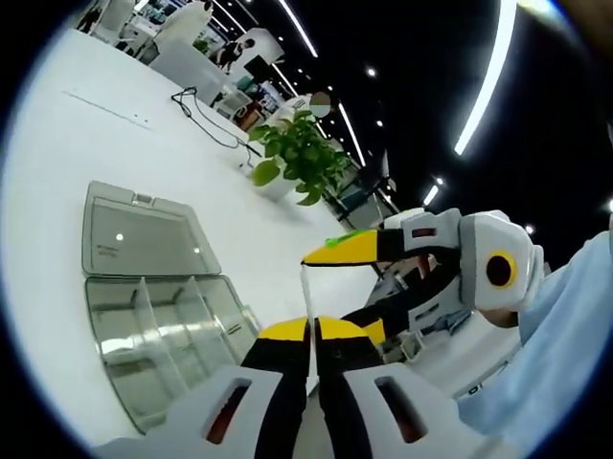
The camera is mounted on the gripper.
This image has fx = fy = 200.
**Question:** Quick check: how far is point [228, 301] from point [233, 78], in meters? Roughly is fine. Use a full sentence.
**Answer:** Point [228, 301] and point [233, 78] sit about 3.76 meters from each other.

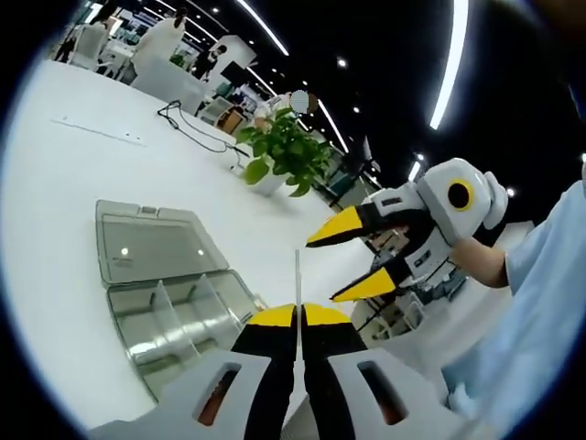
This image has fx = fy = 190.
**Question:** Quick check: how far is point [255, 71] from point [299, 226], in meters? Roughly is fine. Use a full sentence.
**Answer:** Point [255, 71] and point [299, 226] sit about 5.44 meters from each other.

